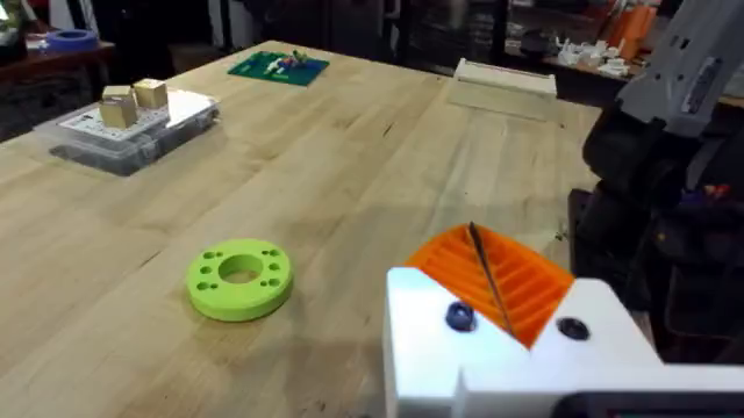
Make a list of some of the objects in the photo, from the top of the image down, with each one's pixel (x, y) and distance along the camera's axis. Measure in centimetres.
- orange object: [631, 28]; 219.8 cm
- blue tape roll: [73, 40]; 112.7 cm
- green board: [256, 65]; 86.0 cm
- small wooden cube: [111, 92]; 53.4 cm
- small wooden cube: [150, 93]; 56.4 cm
- small wooden cube: [115, 112]; 51.4 cm
- clear plastic case: [80, 136]; 51.1 cm
- green plastic ring: [270, 286]; 36.1 cm

